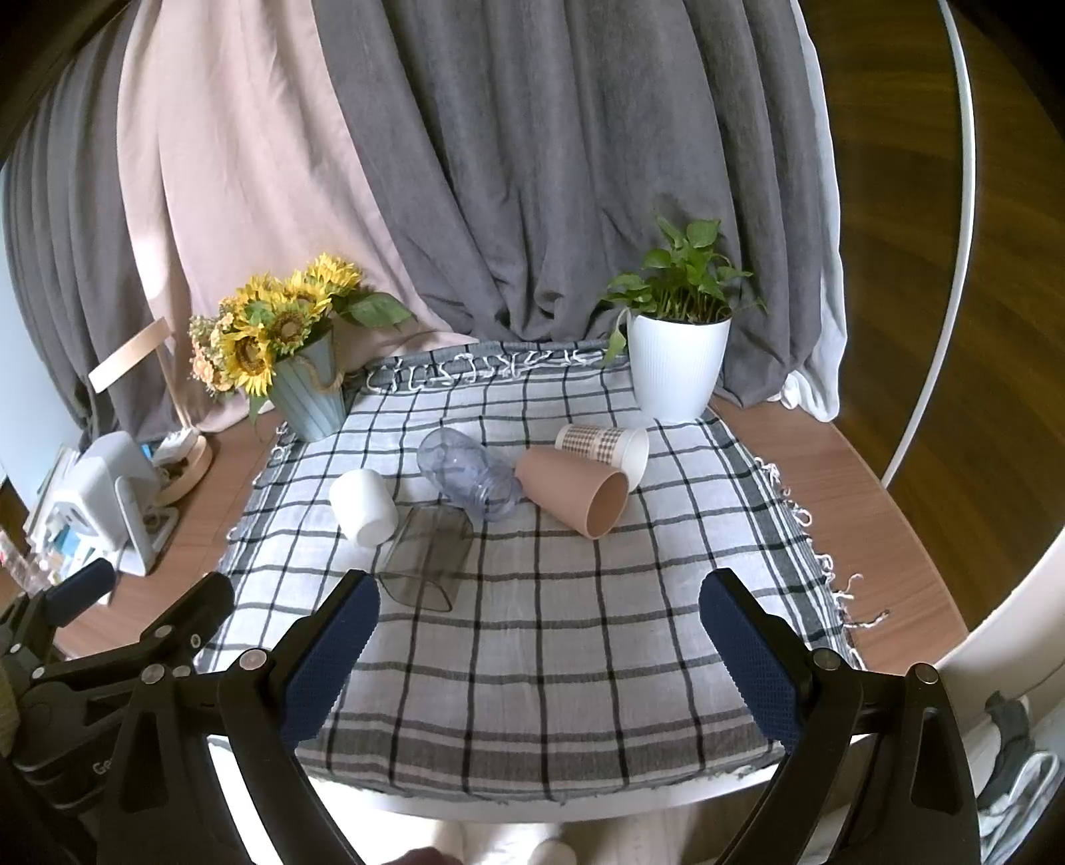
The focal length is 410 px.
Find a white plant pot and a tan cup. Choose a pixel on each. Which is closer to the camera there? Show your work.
White plant pot: at (674, 358), depth: about 48.0 cm
Tan cup: at (578, 491), depth: about 38.5 cm
Depths: 38.5 < 48.0
Answer: tan cup
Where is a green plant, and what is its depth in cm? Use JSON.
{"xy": [693, 283], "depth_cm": 41.7}
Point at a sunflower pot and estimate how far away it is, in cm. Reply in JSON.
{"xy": [305, 392], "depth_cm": 53.4}
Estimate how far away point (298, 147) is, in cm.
40.1
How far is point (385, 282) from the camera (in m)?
0.602
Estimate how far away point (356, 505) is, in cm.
39.9
